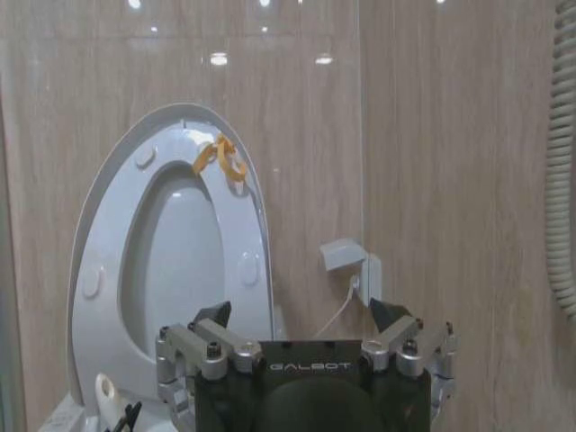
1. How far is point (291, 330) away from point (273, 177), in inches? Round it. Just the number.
15
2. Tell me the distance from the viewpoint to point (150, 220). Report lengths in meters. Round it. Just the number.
0.61
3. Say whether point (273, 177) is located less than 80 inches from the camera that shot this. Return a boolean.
true
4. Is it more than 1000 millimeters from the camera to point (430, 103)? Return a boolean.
false
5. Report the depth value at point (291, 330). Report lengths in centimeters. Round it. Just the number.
93
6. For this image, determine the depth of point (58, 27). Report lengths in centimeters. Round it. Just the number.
82
